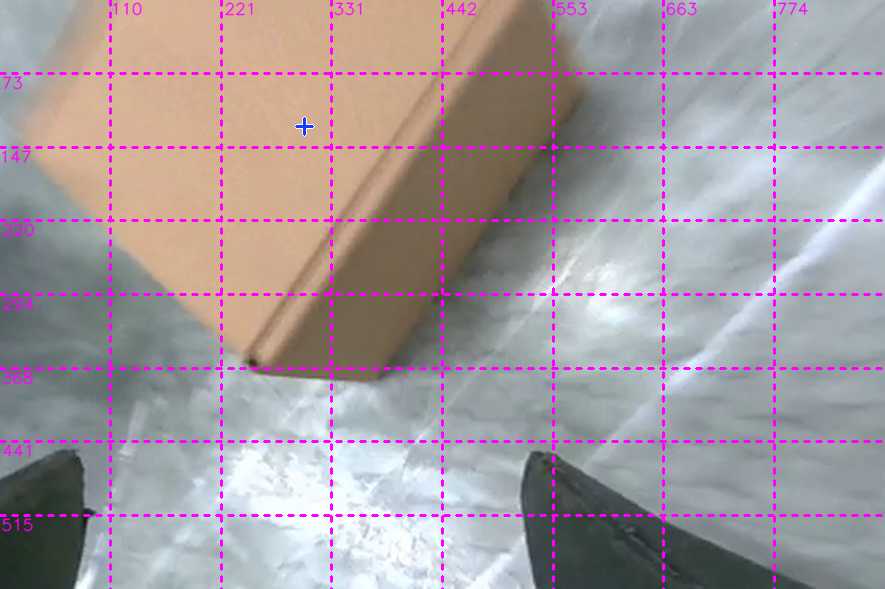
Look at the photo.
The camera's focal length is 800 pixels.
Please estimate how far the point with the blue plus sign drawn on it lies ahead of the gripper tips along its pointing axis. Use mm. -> 78 mm or so.
